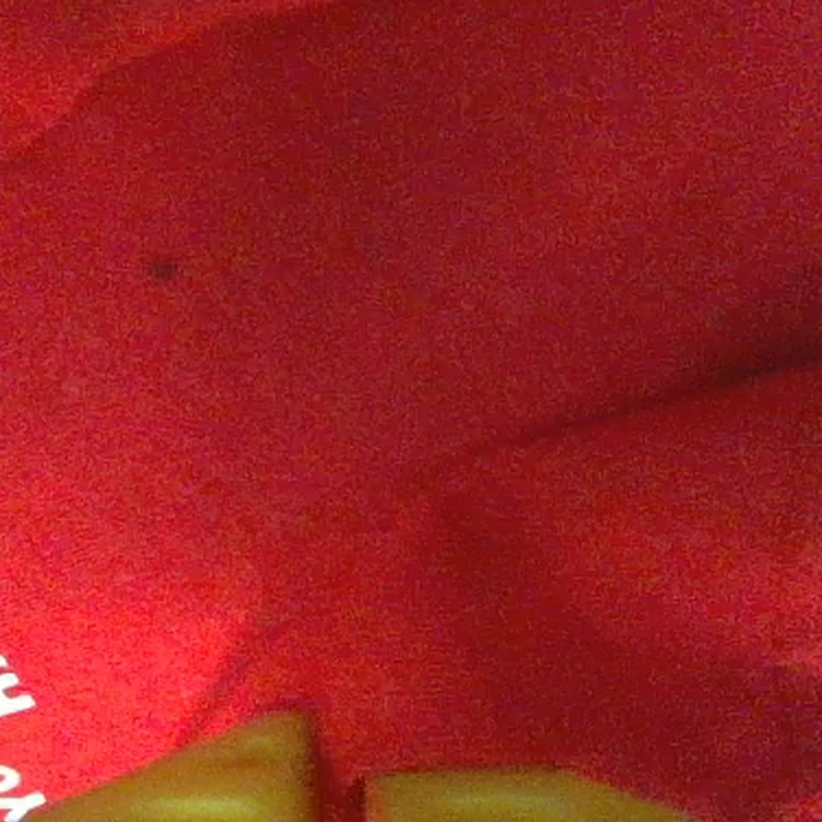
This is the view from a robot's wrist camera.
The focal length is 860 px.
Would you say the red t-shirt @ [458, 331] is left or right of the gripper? Should be right.
